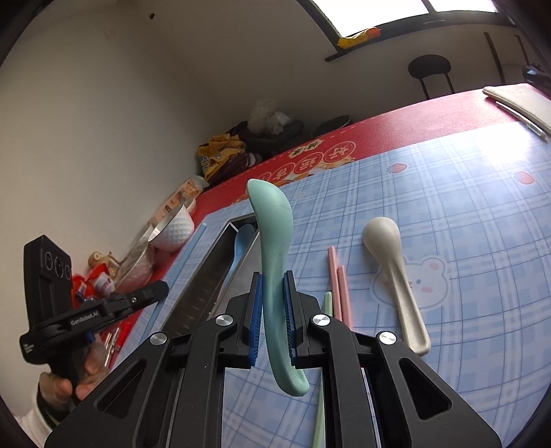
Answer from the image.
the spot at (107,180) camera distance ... 698 mm
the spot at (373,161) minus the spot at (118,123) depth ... -454 mm
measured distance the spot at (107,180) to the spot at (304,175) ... 835 mm
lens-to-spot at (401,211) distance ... 192 mm
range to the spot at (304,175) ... 395 mm
